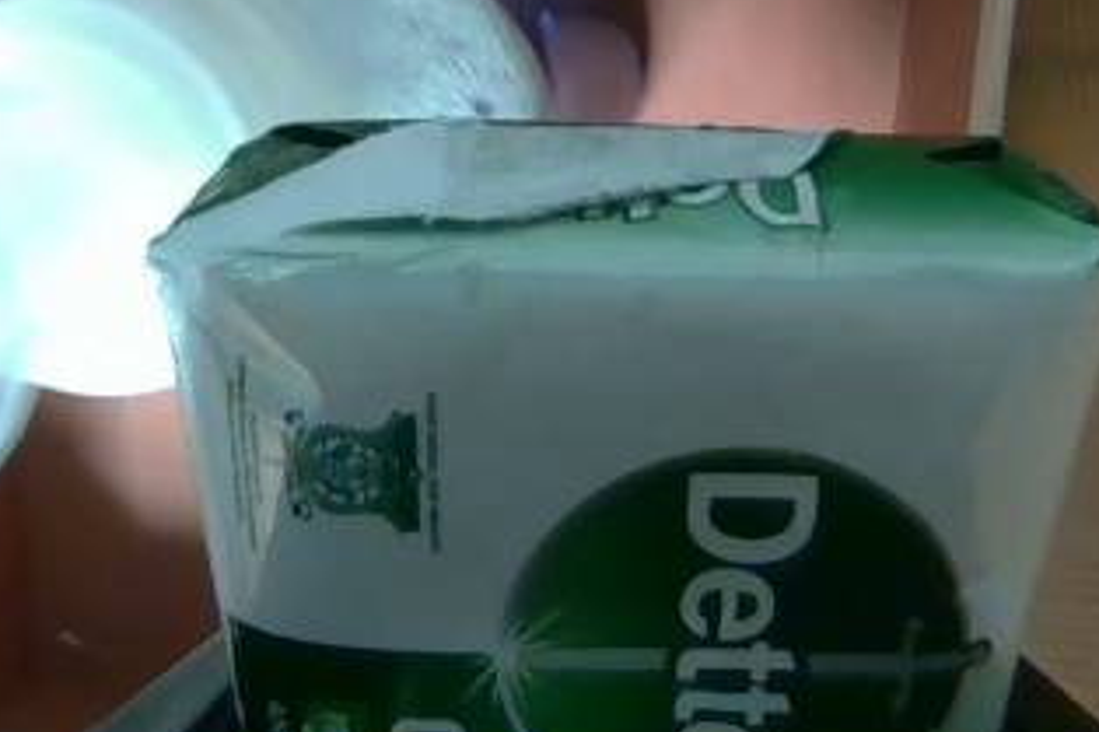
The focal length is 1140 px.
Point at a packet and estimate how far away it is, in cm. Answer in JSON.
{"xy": [635, 383], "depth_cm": 6.1}
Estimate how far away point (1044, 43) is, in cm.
20.9
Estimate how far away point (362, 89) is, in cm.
12.2
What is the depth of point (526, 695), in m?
0.067
